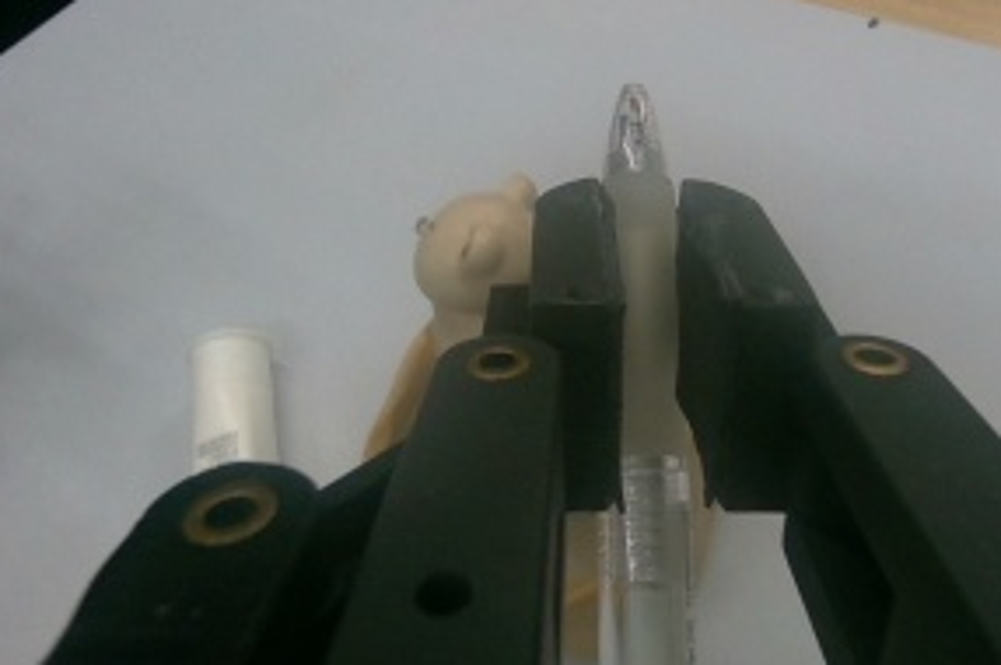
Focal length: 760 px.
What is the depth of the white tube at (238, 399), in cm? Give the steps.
True size ~ 2.2 cm
Edges: (195, 401), (272, 398)
Apparent size = sqrt((272 - 195)**2 + (401 - 398)**2) = 77 px
Depth = focal length * true size / apparent size = 760 * 2.2 / 77 = 21.7 cm
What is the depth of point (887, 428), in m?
0.063
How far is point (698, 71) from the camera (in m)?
0.318
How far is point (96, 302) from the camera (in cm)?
29.3
